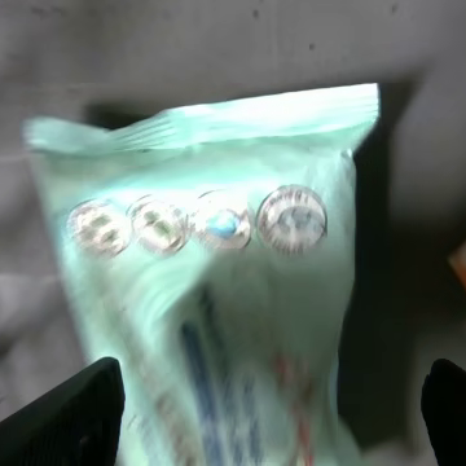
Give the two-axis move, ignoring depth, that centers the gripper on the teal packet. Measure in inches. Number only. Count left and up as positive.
0.6, 1.4
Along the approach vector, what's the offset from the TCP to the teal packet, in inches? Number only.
0.8
